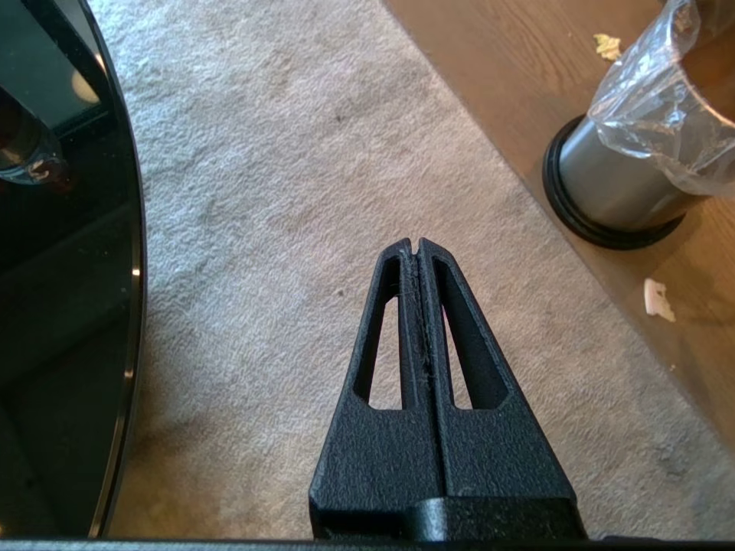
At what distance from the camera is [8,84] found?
12.35 inches

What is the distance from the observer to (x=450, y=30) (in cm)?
86.3

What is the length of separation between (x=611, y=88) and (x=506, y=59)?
15.42 inches

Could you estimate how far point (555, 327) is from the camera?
28.63 inches

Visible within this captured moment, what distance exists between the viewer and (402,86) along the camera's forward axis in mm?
826

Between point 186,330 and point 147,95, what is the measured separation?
39.3 cm

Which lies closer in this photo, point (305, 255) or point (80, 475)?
point (80, 475)

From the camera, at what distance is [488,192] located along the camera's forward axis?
78.1 centimetres

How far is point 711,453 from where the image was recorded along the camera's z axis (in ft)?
2.25

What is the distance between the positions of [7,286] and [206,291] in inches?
17.55

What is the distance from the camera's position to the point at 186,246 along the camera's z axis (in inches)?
29.19

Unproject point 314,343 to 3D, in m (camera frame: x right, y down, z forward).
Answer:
(-0.076, 0.097, 0.710)

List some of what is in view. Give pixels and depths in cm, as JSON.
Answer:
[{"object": "grey rug", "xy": [309, 153], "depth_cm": 78.8}]

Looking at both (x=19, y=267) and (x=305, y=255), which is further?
(x=305, y=255)

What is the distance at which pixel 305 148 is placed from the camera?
79.0 cm

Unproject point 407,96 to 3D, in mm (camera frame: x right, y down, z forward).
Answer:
(65, -293, 822)

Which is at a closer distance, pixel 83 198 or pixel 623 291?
pixel 83 198

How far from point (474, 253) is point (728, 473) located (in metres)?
0.47
